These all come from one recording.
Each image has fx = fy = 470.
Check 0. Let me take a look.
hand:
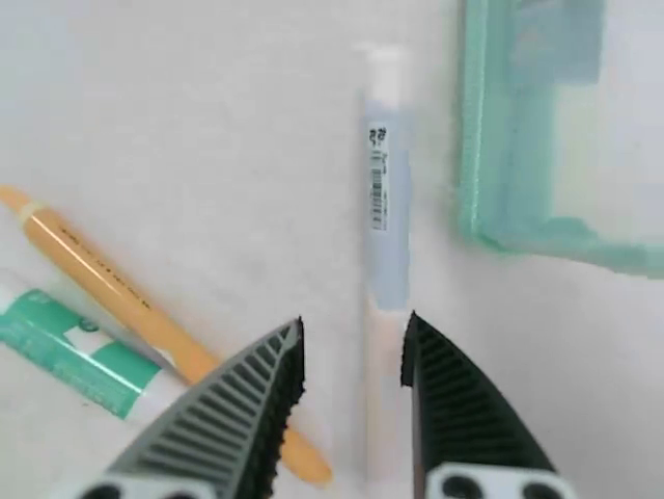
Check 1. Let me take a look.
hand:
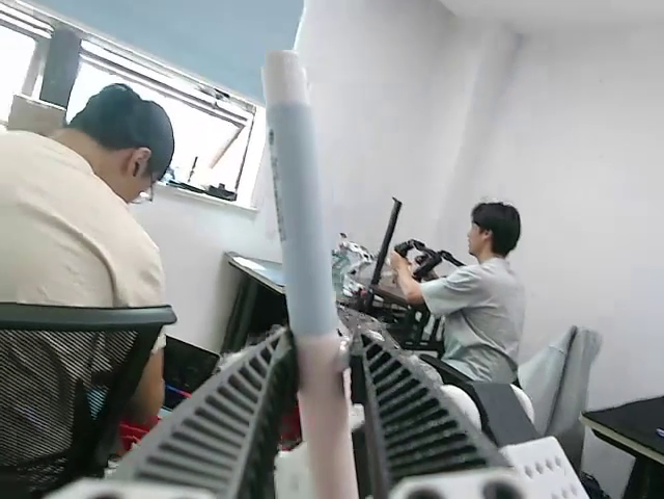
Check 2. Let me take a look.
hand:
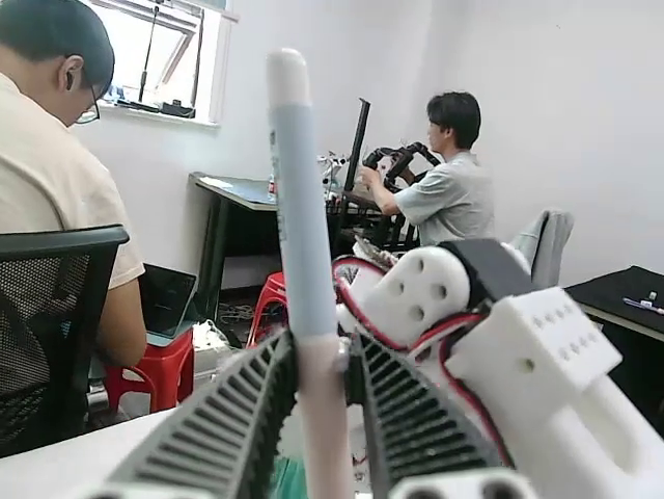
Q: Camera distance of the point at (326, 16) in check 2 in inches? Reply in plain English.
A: 111.9 inches, roughly.
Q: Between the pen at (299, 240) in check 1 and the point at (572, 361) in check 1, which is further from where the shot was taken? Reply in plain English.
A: The point at (572, 361) in check 1.
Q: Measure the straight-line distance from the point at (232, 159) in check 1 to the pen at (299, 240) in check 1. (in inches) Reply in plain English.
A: It comes to 105.9 inches.
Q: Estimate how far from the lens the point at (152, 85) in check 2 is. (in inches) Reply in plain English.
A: It's 91.6 inches away.
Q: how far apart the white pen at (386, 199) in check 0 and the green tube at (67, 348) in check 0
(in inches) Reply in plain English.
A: Estimated: 4.3 inches.
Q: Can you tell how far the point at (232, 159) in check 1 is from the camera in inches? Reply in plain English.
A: Roughly 106.1 inches from the viewpoint.
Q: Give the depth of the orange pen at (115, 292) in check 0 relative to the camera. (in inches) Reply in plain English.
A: It's roughly 6.0 inches from the lens.
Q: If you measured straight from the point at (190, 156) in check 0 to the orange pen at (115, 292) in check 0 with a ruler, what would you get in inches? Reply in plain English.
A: Looks like 2.0 inches.
